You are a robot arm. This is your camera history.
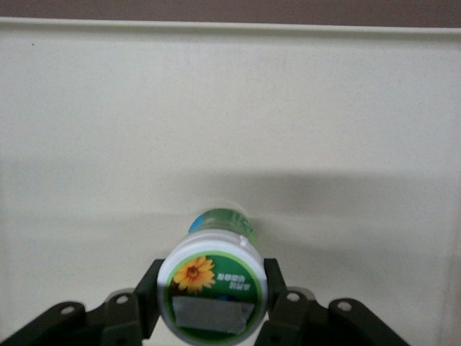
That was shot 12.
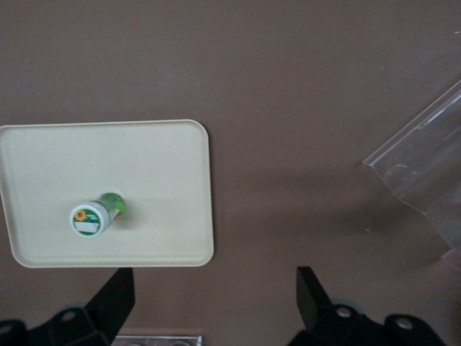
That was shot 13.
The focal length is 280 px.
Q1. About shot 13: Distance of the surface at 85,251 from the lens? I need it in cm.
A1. 52 cm.

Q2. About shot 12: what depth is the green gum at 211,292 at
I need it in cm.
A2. 13 cm.

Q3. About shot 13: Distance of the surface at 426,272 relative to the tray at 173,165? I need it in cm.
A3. 51 cm.

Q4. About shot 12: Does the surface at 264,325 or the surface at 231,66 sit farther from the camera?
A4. The surface at 231,66.

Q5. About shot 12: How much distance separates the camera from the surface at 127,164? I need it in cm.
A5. 21 cm.

